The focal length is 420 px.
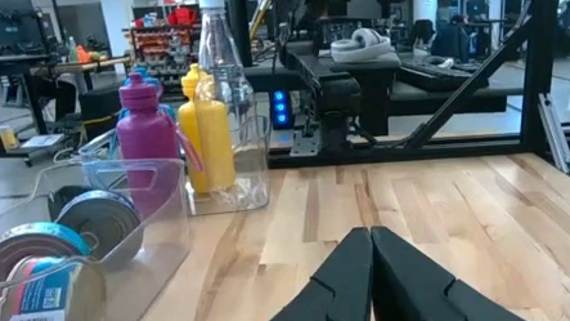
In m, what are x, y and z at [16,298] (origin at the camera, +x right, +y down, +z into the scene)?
(-0.175, 0.091, 0.292)

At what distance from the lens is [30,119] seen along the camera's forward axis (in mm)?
4981

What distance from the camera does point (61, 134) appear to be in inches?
188.71

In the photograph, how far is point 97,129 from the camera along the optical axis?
476.6cm

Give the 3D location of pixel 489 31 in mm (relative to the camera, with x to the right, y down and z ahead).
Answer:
(2160, -1363, 4195)

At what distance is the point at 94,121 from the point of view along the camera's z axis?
472.5cm

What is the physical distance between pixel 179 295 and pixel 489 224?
362 mm

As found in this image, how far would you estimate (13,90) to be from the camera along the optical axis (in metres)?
4.583

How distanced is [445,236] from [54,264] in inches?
15.22

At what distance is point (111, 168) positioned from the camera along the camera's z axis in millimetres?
546

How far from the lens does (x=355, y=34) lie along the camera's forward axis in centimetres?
111.7

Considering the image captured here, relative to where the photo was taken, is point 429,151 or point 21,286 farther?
point 429,151

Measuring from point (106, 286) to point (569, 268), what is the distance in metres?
0.422

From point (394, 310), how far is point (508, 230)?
46.3 centimetres

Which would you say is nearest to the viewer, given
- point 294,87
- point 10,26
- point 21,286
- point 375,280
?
point 375,280

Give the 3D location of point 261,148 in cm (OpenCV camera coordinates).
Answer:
(-3.4, -1.8, 65.5)

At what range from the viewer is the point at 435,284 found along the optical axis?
7.0cm

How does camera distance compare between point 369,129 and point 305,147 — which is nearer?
point 305,147

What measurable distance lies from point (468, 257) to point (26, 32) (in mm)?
4762

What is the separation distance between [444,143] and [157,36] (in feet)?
14.351

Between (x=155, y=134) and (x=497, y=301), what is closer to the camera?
(x=497, y=301)

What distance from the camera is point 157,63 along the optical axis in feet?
15.357

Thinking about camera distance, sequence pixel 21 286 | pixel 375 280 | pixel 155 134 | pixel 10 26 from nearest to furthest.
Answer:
1. pixel 375 280
2. pixel 21 286
3. pixel 155 134
4. pixel 10 26
